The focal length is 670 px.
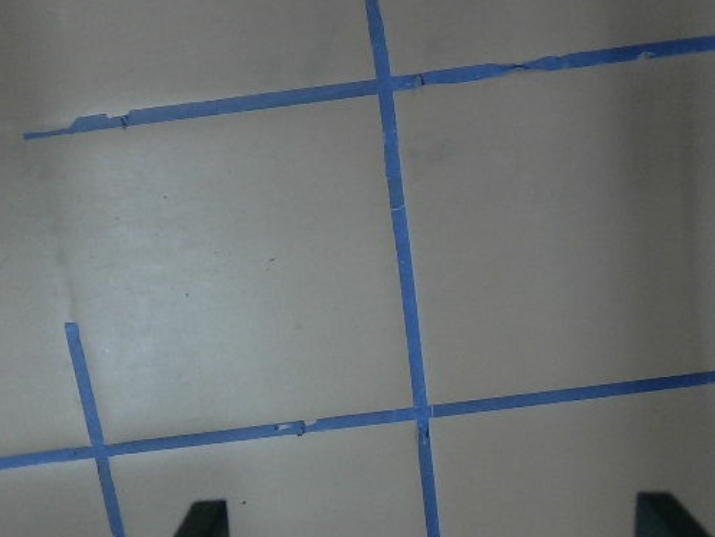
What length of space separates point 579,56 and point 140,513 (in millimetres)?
471

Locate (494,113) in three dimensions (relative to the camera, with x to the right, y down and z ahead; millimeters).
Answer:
(94, -107, 460)

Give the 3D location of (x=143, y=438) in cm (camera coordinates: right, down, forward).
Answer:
(-16.3, 12.9, 51.5)

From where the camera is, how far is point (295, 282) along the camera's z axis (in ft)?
1.600

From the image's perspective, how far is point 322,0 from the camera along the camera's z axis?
447mm

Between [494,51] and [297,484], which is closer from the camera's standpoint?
[494,51]

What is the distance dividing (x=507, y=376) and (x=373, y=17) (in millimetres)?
274

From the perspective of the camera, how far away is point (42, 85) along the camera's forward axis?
0.462 meters

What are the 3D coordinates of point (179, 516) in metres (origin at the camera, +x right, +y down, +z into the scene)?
(-0.140, 0.194, 0.529)

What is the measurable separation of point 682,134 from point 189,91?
343mm

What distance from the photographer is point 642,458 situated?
0.512 meters

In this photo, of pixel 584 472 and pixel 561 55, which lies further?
pixel 584 472

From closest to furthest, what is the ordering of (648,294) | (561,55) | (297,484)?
(561,55), (648,294), (297,484)

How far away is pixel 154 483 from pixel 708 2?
0.529m

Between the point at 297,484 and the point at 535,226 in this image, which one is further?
the point at 297,484

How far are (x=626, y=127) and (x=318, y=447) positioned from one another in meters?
0.324

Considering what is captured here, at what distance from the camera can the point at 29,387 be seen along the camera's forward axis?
1.666ft

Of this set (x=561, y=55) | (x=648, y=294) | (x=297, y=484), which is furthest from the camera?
(x=297, y=484)

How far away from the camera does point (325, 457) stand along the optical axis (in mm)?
516

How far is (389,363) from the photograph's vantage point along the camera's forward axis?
49.9 cm

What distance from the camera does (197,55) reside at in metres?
0.456

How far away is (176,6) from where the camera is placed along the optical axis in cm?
45.0

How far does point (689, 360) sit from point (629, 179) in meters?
0.147
